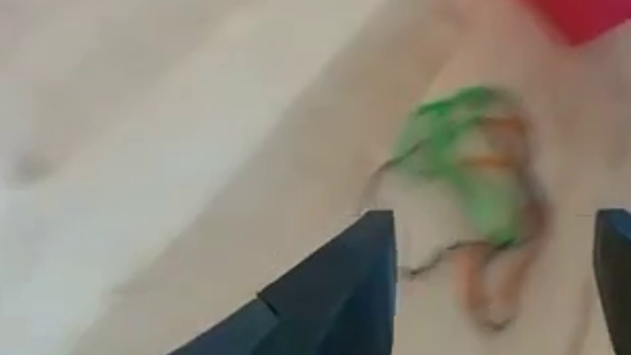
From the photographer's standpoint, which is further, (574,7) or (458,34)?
(574,7)

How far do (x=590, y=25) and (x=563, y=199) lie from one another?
5.00 inches

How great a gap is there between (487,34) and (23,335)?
29.5 centimetres

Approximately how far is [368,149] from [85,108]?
0.125 meters

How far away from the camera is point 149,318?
0.250 metres

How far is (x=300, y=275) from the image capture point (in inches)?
3.23

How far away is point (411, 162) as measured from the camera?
33.2cm

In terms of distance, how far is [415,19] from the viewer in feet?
1.228

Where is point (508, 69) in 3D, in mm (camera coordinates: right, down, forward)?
(119, -67, 399)

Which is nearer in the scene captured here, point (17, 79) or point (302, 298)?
point (302, 298)

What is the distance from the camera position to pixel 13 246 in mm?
239

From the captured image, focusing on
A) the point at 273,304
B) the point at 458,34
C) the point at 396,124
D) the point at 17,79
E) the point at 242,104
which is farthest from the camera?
the point at 458,34

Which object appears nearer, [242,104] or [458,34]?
[242,104]

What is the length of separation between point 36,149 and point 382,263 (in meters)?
0.196

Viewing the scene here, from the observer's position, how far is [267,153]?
0.973 feet

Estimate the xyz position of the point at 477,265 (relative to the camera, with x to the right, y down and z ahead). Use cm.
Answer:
(8.1, 4.4, 32.7)

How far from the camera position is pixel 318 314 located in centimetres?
7.2

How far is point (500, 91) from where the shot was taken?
38.3cm

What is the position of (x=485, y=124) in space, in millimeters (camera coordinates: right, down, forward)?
(96, -29, 364)

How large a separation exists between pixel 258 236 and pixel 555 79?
0.244m

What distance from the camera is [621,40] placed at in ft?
1.575

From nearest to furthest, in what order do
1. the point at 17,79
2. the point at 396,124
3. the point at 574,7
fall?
the point at 17,79 → the point at 396,124 → the point at 574,7

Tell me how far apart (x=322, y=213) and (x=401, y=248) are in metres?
0.042
